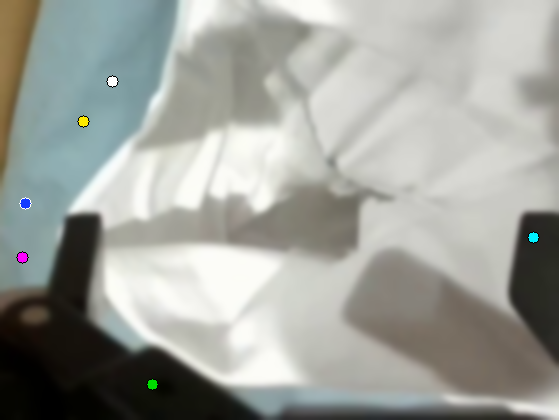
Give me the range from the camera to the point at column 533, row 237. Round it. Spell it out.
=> sixteen centimetres
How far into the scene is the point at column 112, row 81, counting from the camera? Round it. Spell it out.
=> thirty-seven centimetres
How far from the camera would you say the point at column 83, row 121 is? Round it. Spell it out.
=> thirty-eight centimetres
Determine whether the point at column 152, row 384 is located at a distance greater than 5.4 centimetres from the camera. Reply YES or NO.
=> YES
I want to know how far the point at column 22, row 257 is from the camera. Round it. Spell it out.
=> forty-seven centimetres
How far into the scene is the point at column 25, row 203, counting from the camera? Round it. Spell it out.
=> forty-four centimetres
